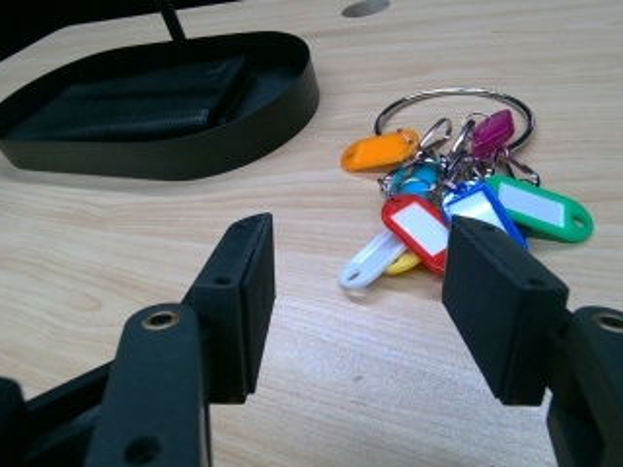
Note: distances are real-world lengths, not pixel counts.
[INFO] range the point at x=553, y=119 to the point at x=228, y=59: 24 centimetres
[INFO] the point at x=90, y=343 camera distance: 19 centimetres
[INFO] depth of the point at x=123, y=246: 24 centimetres
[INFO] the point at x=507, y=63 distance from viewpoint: 28 centimetres
